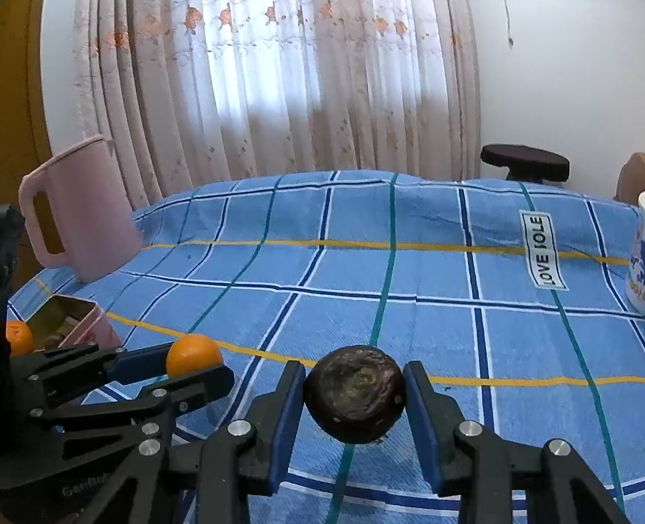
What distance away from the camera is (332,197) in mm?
353

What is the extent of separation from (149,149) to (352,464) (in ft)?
3.68

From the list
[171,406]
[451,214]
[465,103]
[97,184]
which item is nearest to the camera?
[171,406]

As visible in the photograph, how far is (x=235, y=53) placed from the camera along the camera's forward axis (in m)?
0.96

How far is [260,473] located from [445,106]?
6.940 feet

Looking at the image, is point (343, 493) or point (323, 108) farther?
point (323, 108)

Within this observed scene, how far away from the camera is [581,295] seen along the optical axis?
202 mm

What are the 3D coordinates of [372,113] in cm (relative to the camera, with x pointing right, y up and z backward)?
(23.8, 75.8, -141.9)

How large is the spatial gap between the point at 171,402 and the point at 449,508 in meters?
0.13

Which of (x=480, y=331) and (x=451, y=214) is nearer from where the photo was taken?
(x=480, y=331)

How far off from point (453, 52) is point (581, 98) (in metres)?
0.96

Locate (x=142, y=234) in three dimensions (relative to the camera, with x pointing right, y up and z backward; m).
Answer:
(-0.329, 0.056, -0.493)

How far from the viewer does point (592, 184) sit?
4.970ft

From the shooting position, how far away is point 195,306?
0.919 ft

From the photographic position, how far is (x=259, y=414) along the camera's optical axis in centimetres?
8.3

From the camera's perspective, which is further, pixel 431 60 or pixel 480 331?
pixel 431 60

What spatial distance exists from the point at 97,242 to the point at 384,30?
1.64 m

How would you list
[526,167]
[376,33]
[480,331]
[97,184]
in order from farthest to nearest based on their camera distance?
[526,167], [376,33], [97,184], [480,331]

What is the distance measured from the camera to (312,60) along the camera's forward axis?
46.41 inches

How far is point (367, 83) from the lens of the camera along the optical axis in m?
1.33

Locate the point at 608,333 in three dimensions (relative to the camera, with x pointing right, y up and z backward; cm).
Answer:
(22.1, -5.0, -15.7)

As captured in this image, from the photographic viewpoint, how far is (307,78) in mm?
1185
